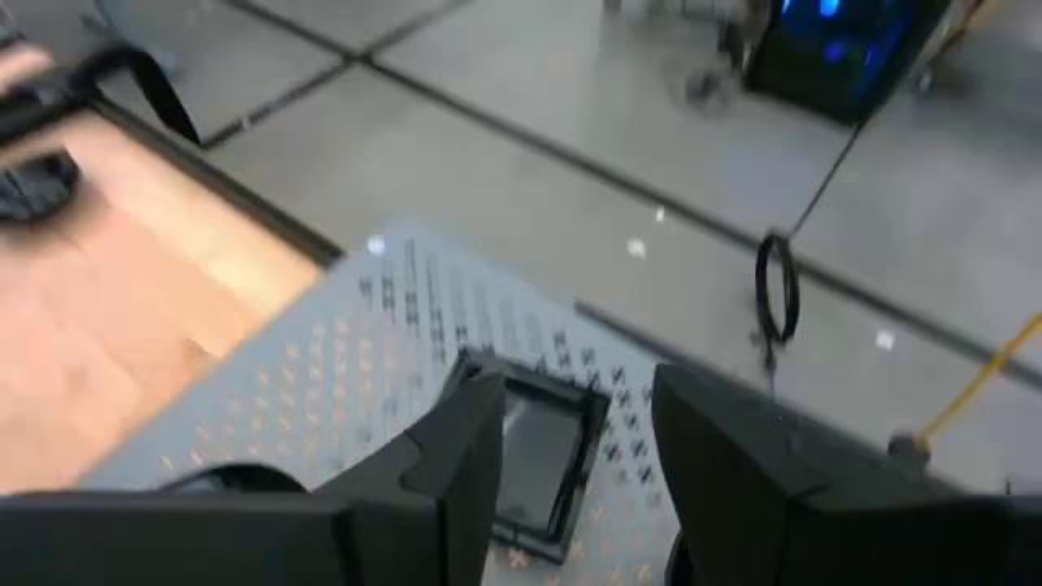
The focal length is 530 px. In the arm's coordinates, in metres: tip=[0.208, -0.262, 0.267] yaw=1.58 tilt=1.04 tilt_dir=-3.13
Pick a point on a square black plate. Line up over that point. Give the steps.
Square black plate: at (546, 448)
Spot straight below the gripper: (553, 517)
Gap right in the picture ≈ -0.003 m
Gap up in the picture ≈ 0.024 m
Picture right, in the arm's axes = (cos(yaw), sin(yaw)) = (cos(1.58), sin(1.58)) = (-0.009, 1.000)
Picture up, in the arm's axes = (-sin(yaw), cos(yaw)) = (-1.000, -0.009)
Move = gap right * picture right + gap up * picture up = -0.003 * (-0.009, 1.000) + 0.024 * (-1.000, -0.009) = (-0.024, -0.003) m
Target = tip + move = (0.208, -0.262) + (-0.024, -0.003) = (0.184, -0.265) m
Distance to move = sqrt((-0.024)^2 + (-0.003)^2) = 0.024 m
Lined up before the move (within 0.02 m)? 0.024 >= 0.02, so no
